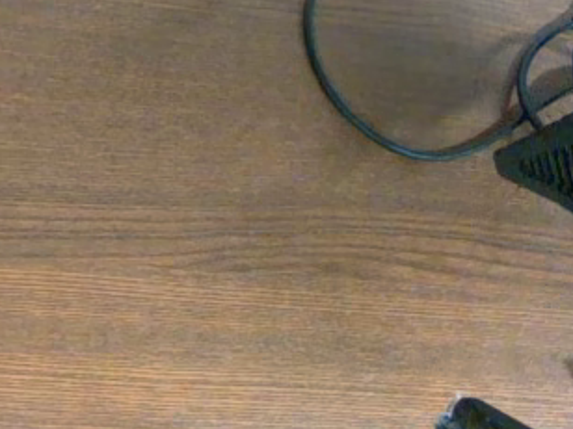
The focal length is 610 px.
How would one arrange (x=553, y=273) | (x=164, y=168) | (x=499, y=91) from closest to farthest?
(x=164, y=168) → (x=553, y=273) → (x=499, y=91)

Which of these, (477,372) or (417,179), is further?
(417,179)

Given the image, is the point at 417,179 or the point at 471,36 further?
the point at 471,36

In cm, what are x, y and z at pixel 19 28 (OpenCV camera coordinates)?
(-16.3, -11.5, 34.8)

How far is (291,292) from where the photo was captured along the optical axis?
351 mm

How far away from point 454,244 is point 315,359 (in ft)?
0.379

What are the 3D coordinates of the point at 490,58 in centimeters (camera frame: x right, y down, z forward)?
(13.6, -10.7, 44.2)

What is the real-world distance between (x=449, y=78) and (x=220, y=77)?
0.156 m

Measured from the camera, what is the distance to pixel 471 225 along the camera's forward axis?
1.308 feet

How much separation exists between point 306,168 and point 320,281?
0.070m

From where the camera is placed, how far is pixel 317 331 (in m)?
0.349

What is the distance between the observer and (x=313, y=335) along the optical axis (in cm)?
34.8

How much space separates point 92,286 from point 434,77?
26.3 centimetres

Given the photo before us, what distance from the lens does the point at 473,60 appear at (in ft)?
1.437

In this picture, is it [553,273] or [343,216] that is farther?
[553,273]

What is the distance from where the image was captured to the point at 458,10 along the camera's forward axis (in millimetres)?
448

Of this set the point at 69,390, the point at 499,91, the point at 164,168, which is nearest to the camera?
the point at 69,390

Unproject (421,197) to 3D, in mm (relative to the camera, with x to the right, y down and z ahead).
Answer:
(81, -10, 394)

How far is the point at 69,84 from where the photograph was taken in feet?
1.140

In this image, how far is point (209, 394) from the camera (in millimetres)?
321

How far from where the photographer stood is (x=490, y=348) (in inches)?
14.87

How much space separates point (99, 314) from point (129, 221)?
5.5 centimetres

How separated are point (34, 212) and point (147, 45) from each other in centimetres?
12.8
